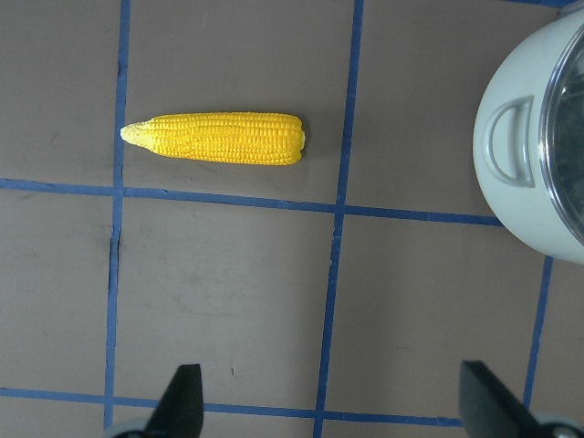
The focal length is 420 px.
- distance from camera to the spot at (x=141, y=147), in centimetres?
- 44.6 cm.
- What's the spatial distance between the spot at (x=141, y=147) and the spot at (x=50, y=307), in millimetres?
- 202 mm.
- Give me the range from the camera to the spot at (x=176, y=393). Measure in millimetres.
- 124 mm.
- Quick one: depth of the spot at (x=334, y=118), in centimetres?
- 44.7 cm.
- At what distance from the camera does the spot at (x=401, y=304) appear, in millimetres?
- 469 mm.
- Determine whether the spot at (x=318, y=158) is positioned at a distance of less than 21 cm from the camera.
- No.
